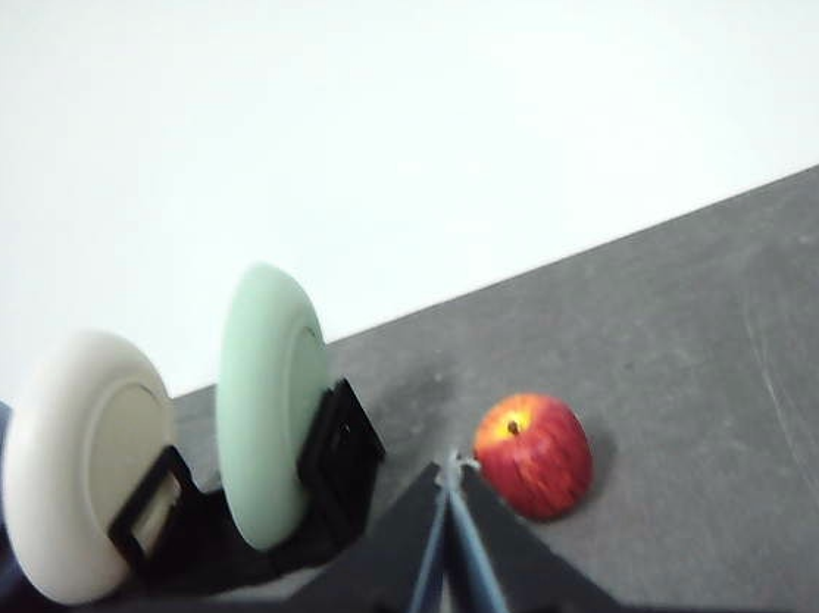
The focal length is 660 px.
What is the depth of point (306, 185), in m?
0.763
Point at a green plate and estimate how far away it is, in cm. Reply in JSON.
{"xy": [272, 372], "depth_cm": 40.8}
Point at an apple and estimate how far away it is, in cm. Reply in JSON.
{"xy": [530, 441], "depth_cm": 39.2}
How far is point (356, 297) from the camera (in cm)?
82.3
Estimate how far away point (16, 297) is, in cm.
84.8
